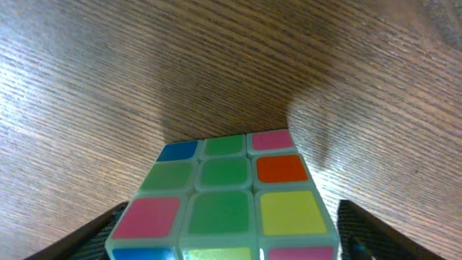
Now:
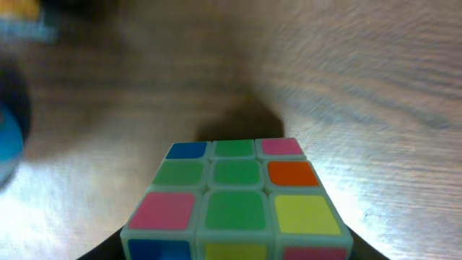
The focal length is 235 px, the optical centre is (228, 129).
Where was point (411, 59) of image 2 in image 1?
out of view
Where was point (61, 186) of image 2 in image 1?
[65, 18]
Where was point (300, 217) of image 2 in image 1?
on the gripper
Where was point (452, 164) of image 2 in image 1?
out of view
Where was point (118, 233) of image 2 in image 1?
on the gripper
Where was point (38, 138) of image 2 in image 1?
out of view
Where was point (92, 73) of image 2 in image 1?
out of view
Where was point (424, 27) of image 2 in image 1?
out of view
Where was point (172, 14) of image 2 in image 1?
out of view
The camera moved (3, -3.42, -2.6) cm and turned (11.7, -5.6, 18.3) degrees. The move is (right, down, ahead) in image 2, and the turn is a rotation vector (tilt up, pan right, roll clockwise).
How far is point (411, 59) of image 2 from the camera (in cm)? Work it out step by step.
In image 1: out of view, so can't triangulate
Estimated depth ~ 10.4 cm
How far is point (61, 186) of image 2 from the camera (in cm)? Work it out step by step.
In image 1: (65, 18)
Lens distortion: small
Without the rotation = (65, 18) rotated by (-11.7, 5.6, -18.3) degrees = (87, 122)
Shift in y = 122 - 186 = -64 px
Pixels from centre = 122 - 129 = -7 px
Depth = (focal length * move down - pixels from centre * move ahead) / shift = (235 * (-3.42) - (-7) * (-2.6)) / (-64) = (-803.7 - 18.2) / (-64) = -821.9 / (-64) = 12.8 cm
